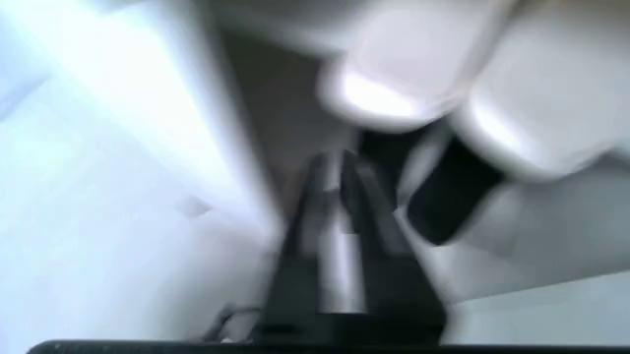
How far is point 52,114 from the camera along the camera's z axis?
99.1cm

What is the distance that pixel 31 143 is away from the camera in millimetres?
951

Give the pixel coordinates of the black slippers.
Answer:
[453,197]

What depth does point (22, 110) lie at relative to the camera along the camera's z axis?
1013mm

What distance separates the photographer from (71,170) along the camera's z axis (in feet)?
2.930

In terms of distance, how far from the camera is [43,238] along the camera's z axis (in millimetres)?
816

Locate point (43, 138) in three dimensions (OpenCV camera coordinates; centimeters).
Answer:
(-79.6, -10.7, 95.4)

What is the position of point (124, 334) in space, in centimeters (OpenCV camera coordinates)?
(-41.5, 35.9, 71.1)

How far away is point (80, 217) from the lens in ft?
2.711

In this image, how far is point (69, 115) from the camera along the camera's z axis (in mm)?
981

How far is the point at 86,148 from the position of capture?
0.923 meters
